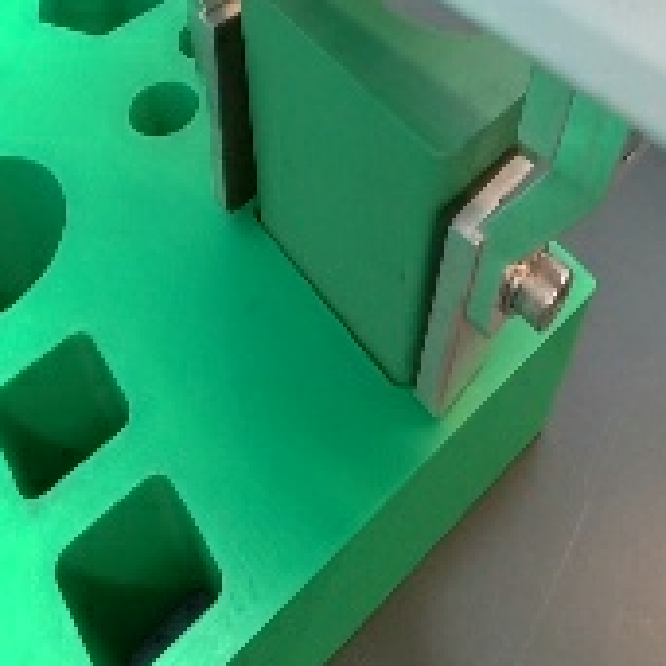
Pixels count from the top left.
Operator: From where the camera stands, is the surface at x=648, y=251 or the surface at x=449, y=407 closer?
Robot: the surface at x=449, y=407
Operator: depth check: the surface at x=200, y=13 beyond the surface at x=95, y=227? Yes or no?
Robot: no
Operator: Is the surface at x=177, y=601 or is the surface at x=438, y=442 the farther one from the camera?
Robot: the surface at x=177, y=601
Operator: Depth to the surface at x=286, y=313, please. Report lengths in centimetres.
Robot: 15.1 centimetres
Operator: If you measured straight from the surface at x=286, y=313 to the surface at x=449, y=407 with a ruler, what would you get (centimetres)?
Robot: 4.3 centimetres
